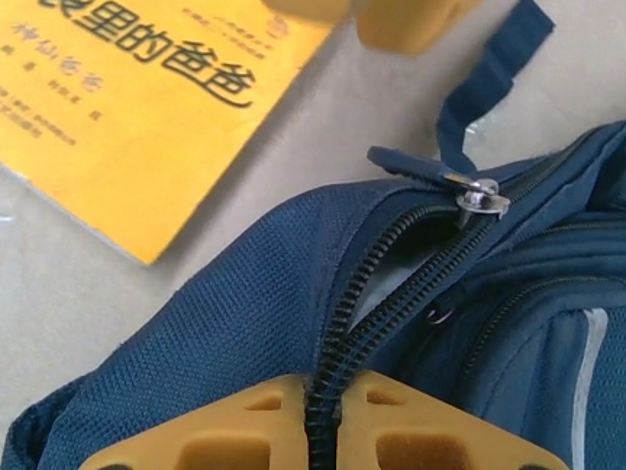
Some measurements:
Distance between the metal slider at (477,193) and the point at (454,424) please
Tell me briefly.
That's roughly 5.2 centimeters.
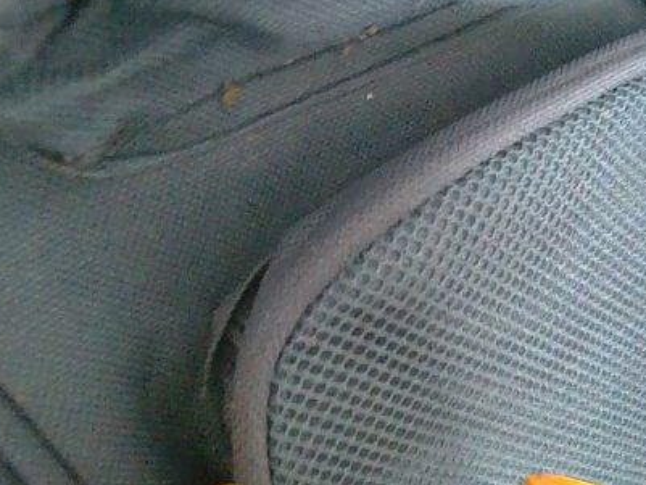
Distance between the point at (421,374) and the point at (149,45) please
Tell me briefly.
That's roughly 5.5 centimeters.
